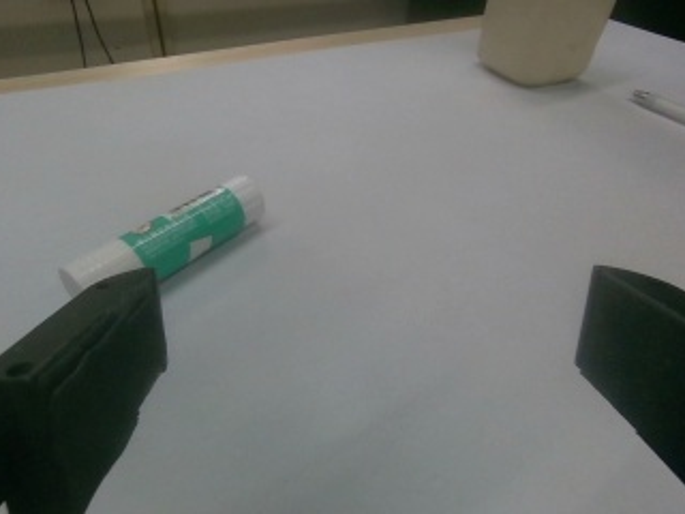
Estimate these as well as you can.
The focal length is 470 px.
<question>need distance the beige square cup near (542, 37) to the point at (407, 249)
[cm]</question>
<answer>26 centimetres</answer>
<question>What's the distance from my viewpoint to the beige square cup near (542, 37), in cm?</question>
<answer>38 centimetres</answer>
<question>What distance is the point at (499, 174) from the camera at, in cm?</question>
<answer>30 centimetres</answer>
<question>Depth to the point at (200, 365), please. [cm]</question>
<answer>18 centimetres</answer>
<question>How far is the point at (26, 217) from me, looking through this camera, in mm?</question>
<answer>239 millimetres</answer>
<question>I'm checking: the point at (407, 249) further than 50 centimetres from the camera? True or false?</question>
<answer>false</answer>
